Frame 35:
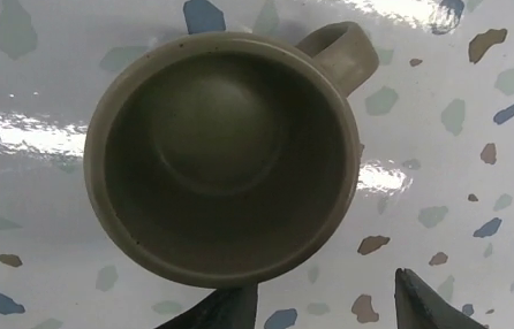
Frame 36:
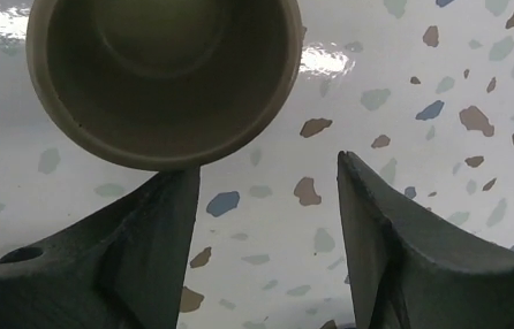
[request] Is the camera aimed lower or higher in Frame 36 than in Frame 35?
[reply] lower
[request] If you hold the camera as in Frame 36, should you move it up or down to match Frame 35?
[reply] up
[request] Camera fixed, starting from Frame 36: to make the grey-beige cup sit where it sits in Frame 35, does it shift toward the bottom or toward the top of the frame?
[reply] toward the bottom
